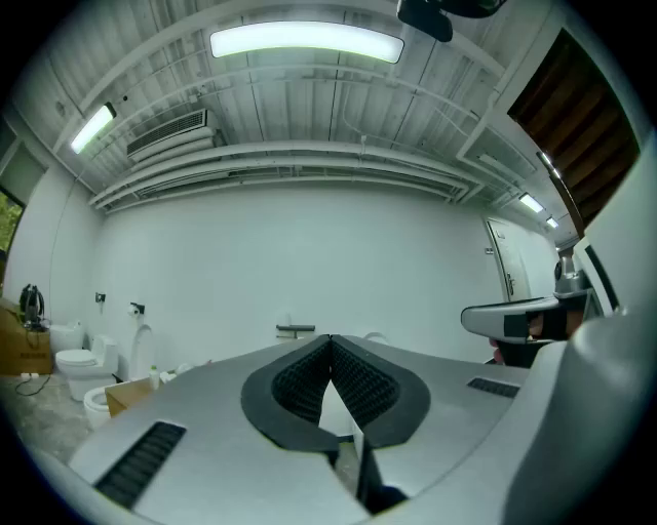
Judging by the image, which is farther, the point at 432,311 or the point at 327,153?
the point at 327,153

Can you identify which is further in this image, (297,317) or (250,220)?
(250,220)

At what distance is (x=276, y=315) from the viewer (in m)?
1.273

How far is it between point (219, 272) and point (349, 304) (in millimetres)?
1297

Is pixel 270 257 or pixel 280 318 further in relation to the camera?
pixel 270 257

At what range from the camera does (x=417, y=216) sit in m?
1.777

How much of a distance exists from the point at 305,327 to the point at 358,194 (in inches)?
62.53

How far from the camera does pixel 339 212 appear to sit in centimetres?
167.2

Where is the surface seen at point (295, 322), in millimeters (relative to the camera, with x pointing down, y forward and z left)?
(530, 1268, 293)

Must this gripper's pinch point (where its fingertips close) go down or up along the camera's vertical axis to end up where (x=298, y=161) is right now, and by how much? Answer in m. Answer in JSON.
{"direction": "up", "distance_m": 1.085}

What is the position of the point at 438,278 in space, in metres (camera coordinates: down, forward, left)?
(0.195, 1.532, -1.235)

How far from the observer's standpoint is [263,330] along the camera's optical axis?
122.0cm

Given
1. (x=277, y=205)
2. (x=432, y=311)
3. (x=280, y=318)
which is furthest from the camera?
(x=277, y=205)

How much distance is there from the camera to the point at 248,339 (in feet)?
3.867

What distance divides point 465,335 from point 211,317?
266.9cm

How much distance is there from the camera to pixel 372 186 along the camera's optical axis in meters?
1.863

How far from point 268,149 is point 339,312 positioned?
5.549 ft

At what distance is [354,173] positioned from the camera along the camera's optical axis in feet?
5.608

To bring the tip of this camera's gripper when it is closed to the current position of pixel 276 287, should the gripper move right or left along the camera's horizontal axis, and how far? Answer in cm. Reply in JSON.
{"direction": "left", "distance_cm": 48.3}

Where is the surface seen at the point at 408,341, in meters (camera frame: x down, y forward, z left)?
(0.767, 1.278, -0.746)

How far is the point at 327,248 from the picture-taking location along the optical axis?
59.81 inches

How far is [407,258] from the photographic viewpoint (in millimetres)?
1566

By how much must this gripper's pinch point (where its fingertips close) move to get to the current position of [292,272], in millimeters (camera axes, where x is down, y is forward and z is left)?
(50, 1298, 352)

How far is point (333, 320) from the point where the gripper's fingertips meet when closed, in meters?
1.280

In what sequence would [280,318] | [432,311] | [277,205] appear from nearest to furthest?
1. [280,318]
2. [432,311]
3. [277,205]

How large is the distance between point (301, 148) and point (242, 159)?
2.114ft

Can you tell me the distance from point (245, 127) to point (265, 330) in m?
2.166
